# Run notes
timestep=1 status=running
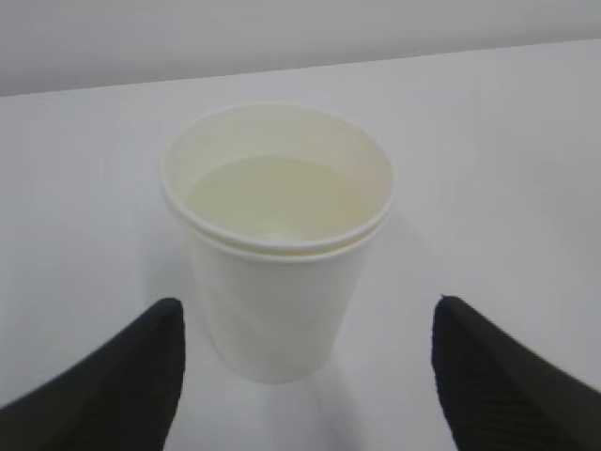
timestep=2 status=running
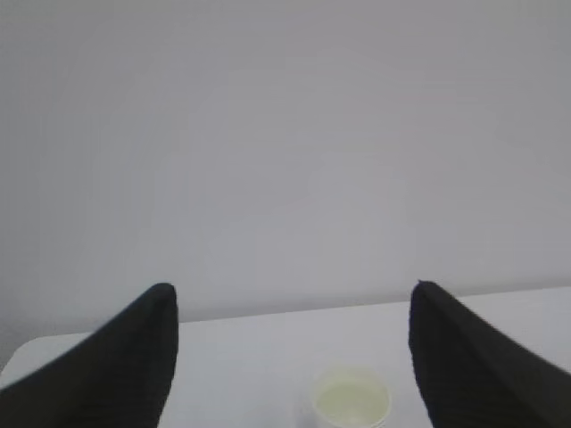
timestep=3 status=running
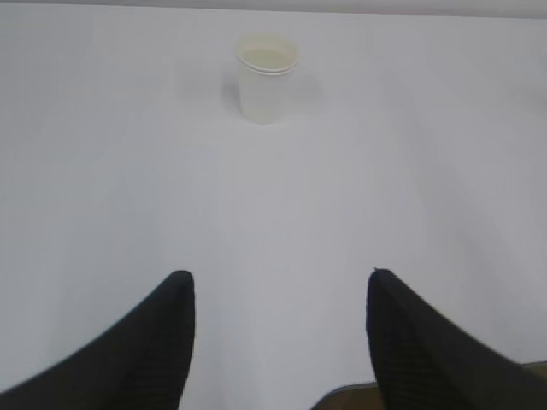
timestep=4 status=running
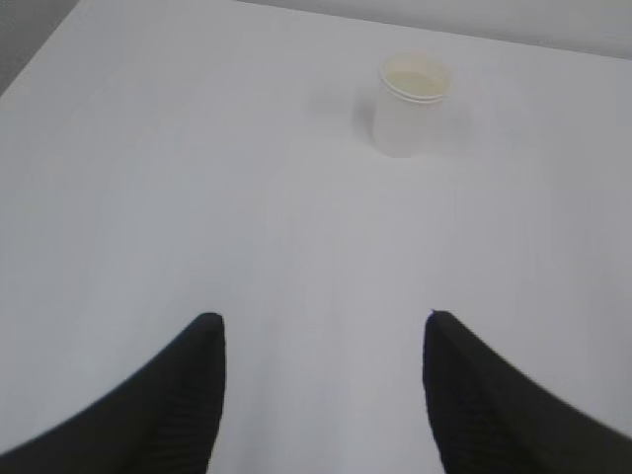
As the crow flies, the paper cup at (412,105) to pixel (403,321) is twenty centimetres.
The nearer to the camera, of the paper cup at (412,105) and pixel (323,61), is the paper cup at (412,105).
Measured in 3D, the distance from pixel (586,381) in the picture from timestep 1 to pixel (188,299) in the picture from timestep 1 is eighteen centimetres.
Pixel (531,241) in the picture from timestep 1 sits twenty-six centimetres from the camera.
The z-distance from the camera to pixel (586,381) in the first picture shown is twenty centimetres.
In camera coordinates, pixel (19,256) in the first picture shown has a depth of twenty-three centimetres.
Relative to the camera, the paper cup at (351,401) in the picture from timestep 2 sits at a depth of forty-three centimetres.
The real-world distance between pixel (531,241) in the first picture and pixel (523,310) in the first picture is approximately five centimetres.
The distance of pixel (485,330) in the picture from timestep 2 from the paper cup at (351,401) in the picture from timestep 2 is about thirty-nine centimetres.
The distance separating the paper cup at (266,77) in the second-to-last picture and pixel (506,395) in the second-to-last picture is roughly forty-three centimetres.
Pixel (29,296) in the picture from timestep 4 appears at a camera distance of thirty-eight centimetres.
